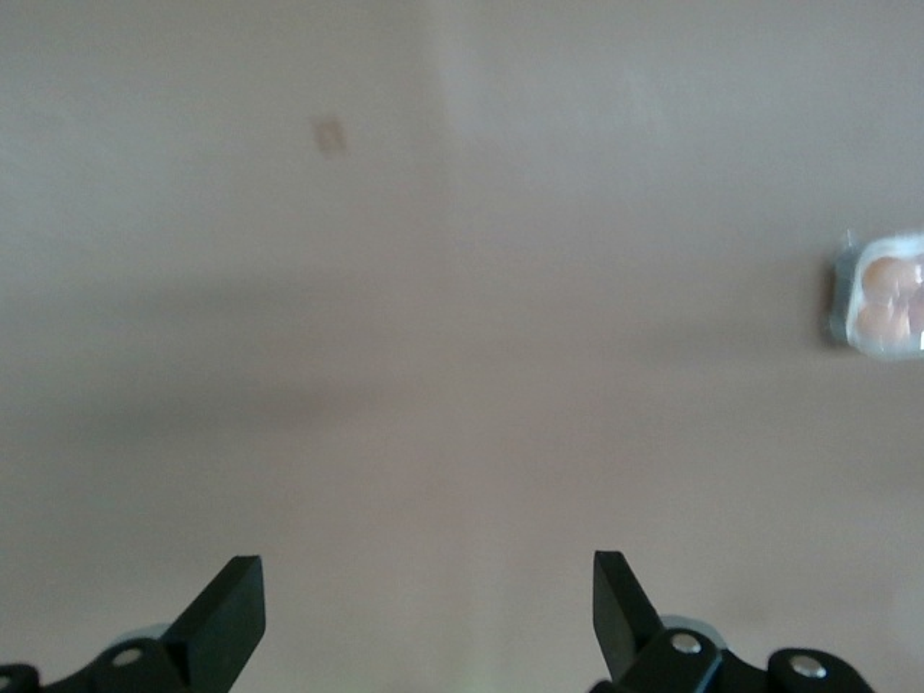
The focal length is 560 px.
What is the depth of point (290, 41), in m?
0.448
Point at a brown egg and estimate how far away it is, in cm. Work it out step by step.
Position in the image: (890, 277)
Endpoints: (892, 257), (892, 298)
Span in pixels = 298 − 257 = 41 px
Actual span ≈ 3.9 cm
Distance = focal length × actual span / span in pixels = 560 × 3.9 / 41 = 53.3 cm
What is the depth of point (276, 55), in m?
0.450
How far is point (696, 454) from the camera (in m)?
0.590
